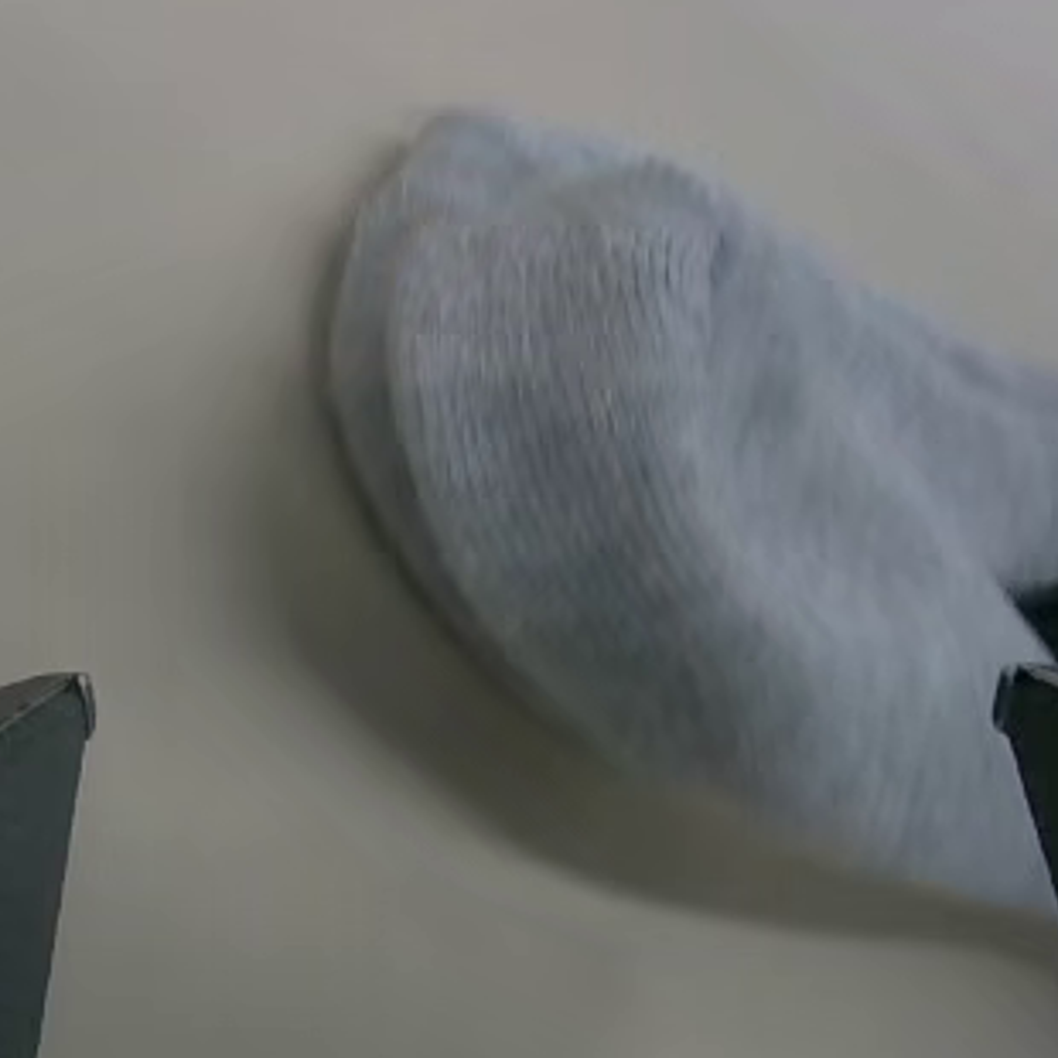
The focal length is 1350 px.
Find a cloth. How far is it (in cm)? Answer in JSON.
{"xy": [694, 479], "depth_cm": 11.1}
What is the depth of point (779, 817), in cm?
10.7
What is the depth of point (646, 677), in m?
0.111
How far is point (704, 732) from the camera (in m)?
0.109
